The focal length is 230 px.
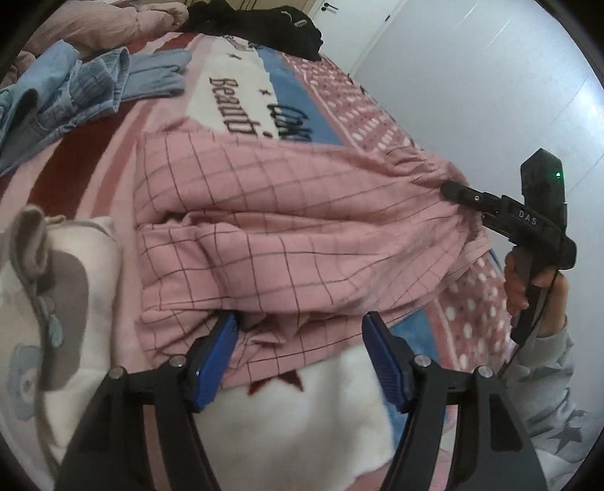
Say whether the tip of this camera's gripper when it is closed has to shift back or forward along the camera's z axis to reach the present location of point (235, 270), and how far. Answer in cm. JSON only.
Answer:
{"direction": "back", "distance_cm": 2.7}

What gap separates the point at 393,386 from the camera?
6.8 centimetres

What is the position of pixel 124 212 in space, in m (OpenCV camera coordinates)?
(-0.126, -0.030, 0.129)

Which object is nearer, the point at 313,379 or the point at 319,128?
the point at 313,379

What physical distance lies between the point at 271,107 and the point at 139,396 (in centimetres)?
36.1

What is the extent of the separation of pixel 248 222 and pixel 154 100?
26.0 centimetres

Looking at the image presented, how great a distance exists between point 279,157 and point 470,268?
32.1cm

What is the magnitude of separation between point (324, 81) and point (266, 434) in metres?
0.709

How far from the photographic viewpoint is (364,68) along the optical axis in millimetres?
1929

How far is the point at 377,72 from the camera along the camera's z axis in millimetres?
1797

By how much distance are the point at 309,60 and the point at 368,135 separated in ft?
1.866

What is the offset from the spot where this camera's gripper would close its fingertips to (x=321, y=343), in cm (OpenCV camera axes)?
(1.3, 2.1, 0.8)

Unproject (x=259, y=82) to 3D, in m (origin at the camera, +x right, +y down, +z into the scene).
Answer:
(-0.078, -0.320, 0.338)

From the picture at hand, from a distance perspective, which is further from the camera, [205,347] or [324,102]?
[324,102]

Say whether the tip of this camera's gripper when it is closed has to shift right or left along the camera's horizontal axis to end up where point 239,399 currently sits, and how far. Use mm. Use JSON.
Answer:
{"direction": "left", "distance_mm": 34}

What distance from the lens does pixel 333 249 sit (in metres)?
0.131

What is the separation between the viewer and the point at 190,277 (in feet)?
0.336

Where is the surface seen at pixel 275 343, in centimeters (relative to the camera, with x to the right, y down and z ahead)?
(-1.4, 5.1, 12.5)

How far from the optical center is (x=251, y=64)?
0.388 meters

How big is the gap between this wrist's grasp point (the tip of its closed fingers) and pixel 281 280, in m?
0.032

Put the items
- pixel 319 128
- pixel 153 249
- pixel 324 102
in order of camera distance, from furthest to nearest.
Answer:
pixel 324 102 > pixel 319 128 > pixel 153 249

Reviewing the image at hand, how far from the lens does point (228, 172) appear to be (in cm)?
11.6

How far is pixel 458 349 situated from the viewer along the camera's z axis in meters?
0.191

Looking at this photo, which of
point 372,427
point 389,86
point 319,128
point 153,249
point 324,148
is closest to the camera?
point 153,249

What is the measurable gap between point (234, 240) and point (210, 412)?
9.3 centimetres

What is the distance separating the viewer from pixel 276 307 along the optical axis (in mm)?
107

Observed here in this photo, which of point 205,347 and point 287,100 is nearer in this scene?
point 205,347
